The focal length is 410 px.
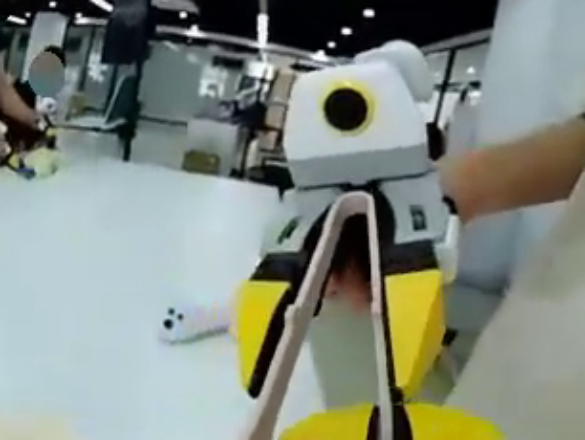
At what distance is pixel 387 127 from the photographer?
7.92 inches

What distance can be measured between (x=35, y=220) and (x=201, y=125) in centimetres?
424.1

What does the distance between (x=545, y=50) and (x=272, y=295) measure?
265.4cm

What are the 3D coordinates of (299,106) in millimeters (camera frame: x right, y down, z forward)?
(2, -60, 211)

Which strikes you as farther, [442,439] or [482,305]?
[482,305]

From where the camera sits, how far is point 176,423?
41.2cm

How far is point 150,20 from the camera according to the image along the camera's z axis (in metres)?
1.689

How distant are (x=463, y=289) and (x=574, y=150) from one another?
1819 millimetres

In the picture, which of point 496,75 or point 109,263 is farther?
point 496,75

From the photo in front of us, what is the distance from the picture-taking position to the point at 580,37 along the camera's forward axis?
5.873ft

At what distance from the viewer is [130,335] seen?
55.7 cm

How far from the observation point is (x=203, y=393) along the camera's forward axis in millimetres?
476

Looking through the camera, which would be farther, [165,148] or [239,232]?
[165,148]

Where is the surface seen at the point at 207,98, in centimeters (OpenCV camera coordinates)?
(-120.7, -162.0, 529.7)

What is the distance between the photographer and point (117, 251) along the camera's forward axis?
0.826 m

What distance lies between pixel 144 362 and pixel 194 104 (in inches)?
205.05

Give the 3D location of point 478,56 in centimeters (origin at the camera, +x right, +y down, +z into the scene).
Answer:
(195.3, -180.0, 380.8)

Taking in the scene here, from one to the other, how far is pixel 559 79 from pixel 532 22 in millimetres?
577

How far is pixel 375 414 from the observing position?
10.2 cm

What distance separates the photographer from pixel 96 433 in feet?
1.189

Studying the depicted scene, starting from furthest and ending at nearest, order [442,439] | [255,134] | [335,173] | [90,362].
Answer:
[255,134] → [90,362] → [335,173] → [442,439]

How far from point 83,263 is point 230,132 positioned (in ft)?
14.375

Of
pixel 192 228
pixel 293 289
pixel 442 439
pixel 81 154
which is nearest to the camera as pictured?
pixel 442 439
